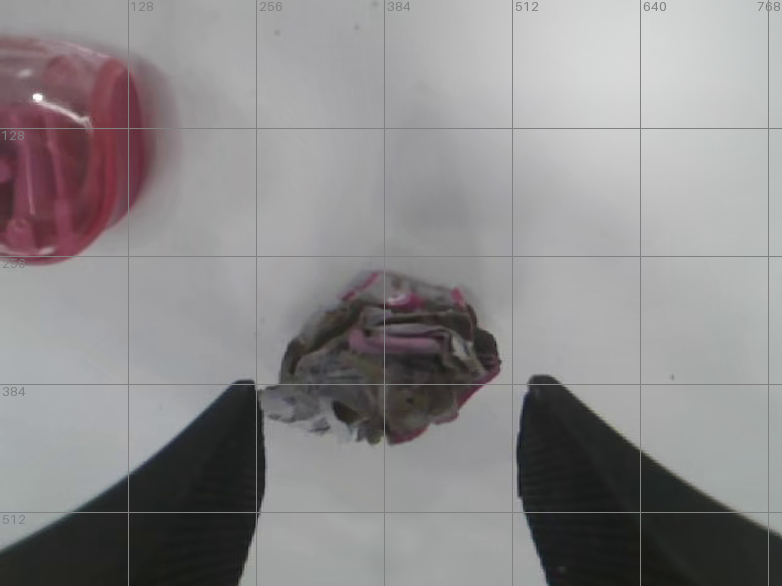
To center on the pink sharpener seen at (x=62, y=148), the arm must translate left.
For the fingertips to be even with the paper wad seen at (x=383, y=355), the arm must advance 0.005 m.
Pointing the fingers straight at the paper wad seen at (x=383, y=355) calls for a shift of 0.001 m to the left and 0.006 m up.
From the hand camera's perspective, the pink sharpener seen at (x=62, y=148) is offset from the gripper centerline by 0.049 m up.
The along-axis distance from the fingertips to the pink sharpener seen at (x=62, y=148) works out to 0.008 m.
